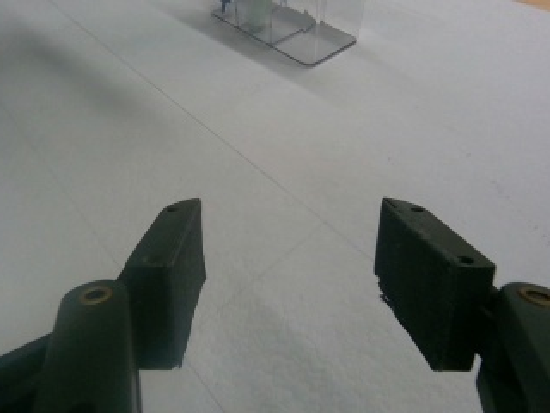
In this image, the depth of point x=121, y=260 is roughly 18.0 cm.
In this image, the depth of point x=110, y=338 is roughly 5.6 cm.
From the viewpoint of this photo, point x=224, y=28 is 31.8 cm away.
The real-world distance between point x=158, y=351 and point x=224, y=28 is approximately 30.6 cm.
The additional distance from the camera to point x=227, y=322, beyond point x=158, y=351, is 8.7 cm.
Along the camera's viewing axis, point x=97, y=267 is 17.7 cm out.
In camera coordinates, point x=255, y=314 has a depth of 16.3 cm.
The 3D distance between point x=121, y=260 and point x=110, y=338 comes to 13.3 cm.
